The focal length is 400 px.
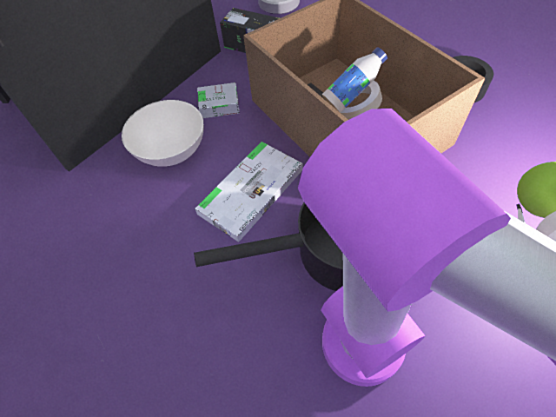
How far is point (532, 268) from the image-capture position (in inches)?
9.86

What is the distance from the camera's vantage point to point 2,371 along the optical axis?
2.088 ft

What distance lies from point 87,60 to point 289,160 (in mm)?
429

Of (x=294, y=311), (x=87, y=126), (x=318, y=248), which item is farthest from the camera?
(x=87, y=126)

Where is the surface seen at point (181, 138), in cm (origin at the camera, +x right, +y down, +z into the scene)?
(-21.4, -15.5, 89.0)

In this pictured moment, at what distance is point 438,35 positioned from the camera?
1.052 metres

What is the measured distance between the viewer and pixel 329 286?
67.3 centimetres

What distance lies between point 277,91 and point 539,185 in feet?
1.612

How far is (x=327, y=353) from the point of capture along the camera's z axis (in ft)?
1.952

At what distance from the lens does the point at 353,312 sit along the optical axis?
0.419 m

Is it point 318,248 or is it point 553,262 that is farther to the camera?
point 318,248

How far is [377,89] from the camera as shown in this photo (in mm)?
821

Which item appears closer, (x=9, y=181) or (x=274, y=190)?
(x=274, y=190)

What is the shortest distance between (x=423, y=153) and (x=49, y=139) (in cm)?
76.1

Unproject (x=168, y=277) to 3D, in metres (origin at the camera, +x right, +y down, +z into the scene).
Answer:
(-0.194, 0.122, 0.711)

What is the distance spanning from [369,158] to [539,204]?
416 millimetres

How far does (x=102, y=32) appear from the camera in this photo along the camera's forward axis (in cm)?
75.6
